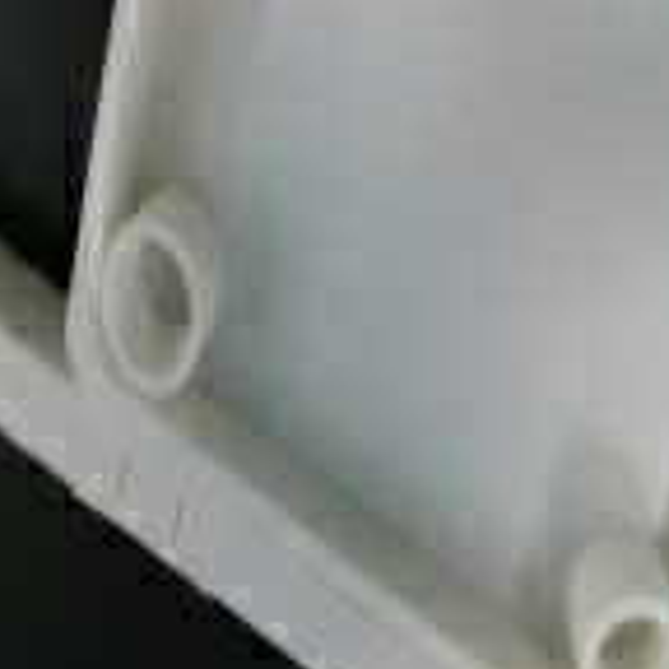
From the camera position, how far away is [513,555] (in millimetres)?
254

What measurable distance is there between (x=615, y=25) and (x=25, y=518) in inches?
8.94

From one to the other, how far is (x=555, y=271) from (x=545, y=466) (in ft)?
0.124

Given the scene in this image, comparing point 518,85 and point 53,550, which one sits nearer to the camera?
point 518,85

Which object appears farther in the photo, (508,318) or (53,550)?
(53,550)

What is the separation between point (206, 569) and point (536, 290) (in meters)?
0.119

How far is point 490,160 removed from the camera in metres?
0.231

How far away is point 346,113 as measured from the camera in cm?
23.4

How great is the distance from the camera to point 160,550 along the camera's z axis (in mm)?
243

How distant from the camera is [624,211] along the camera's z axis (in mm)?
230

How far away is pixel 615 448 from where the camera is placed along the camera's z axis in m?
0.244

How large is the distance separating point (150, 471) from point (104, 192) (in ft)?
0.175

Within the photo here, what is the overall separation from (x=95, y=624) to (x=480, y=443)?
0.154 metres

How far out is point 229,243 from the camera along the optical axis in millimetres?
247

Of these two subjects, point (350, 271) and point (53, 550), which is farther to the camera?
point (53, 550)

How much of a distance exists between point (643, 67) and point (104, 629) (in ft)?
0.719

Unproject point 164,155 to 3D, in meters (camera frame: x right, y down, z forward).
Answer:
(-0.057, -0.034, 0.244)

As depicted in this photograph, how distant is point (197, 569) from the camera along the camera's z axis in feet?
0.797

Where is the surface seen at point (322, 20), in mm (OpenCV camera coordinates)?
(-4, -55, 230)

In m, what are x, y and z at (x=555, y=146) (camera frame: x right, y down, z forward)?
(0.067, -0.032, 0.228)

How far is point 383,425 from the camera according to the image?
252 millimetres
